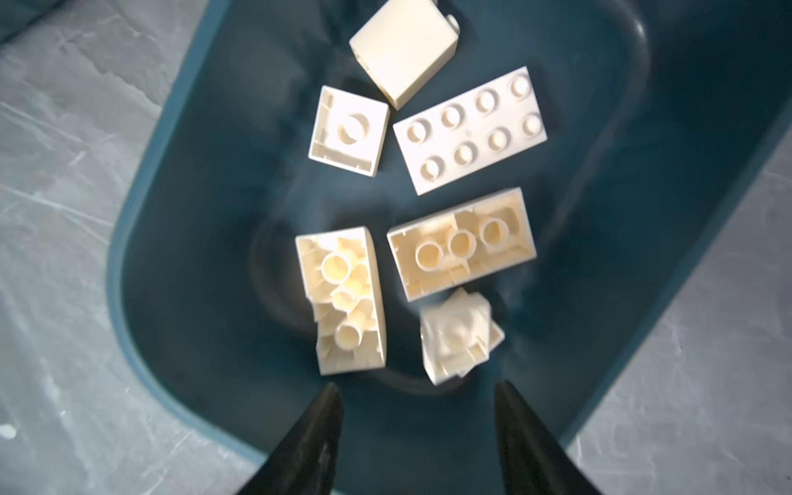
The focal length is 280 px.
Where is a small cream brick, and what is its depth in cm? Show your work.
Location: (460, 339)
Edge pixels: (422, 355), (491, 314)
Apparent span = √((491 - 422)² + (355 - 314)²) = 80 px
Actual span ≈ 3.8 cm
Depth = focal length × actual span / apparent span = 280 × 3.8 / 80 = 13.3 cm
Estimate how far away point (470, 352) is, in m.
0.135
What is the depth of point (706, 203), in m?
0.091
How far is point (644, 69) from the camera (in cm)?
13.7
